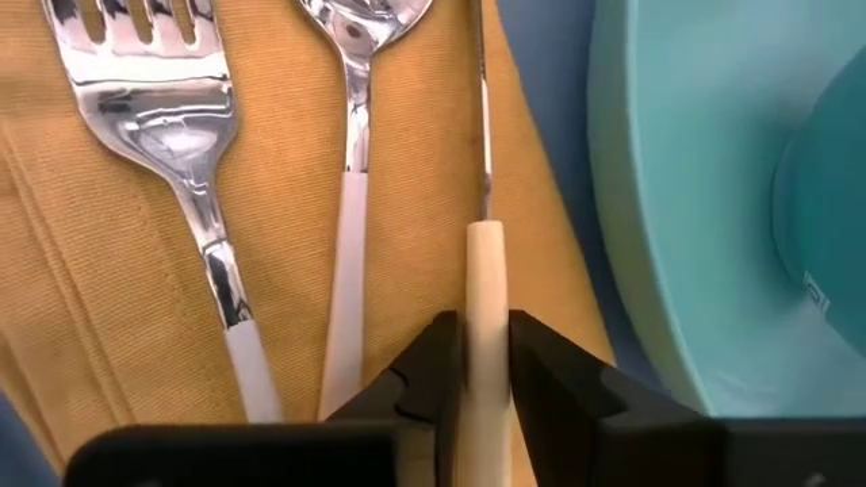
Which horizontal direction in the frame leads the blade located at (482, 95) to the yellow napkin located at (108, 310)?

left

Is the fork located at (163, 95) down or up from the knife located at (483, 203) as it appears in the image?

up

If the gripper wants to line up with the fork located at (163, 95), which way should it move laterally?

left

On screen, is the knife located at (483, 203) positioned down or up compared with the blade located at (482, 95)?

down

